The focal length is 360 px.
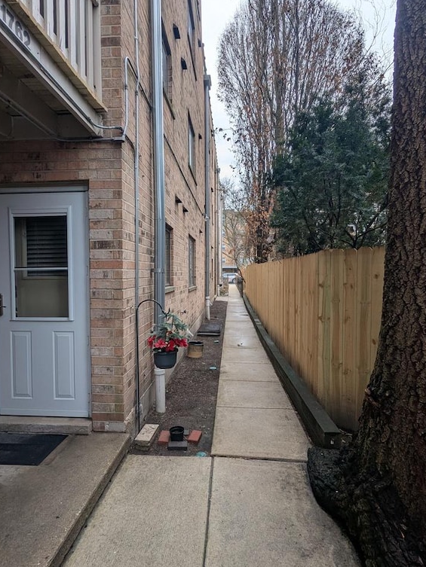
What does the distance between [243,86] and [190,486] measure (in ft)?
44.1

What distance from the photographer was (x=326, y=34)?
33.1 ft

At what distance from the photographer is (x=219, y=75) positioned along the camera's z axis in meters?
13.6

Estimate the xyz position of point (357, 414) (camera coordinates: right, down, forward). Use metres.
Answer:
(1.35, 1.23, 3.38)

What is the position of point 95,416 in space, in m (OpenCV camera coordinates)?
(-1.08, 1.22, 3.30)

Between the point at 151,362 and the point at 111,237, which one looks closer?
the point at 111,237

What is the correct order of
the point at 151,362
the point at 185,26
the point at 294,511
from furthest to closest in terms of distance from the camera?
1. the point at 185,26
2. the point at 151,362
3. the point at 294,511

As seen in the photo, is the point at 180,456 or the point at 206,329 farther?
the point at 206,329

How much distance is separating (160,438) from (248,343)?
496 cm

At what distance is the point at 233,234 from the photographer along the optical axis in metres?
37.4

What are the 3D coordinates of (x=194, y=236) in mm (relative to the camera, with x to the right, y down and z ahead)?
(-491, -1284, 9727)

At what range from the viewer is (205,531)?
2276mm

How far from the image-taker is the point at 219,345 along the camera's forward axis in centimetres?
809

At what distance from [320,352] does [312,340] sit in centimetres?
31

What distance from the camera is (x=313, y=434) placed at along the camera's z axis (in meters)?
3.39

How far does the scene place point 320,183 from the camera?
4409 millimetres

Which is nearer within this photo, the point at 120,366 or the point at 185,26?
the point at 120,366

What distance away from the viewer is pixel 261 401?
4478 mm

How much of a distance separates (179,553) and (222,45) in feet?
50.2

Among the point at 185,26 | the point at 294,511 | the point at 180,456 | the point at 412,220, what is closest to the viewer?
the point at 412,220

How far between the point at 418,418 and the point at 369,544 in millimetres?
752

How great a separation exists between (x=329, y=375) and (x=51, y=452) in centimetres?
263

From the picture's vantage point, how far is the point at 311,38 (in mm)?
10142
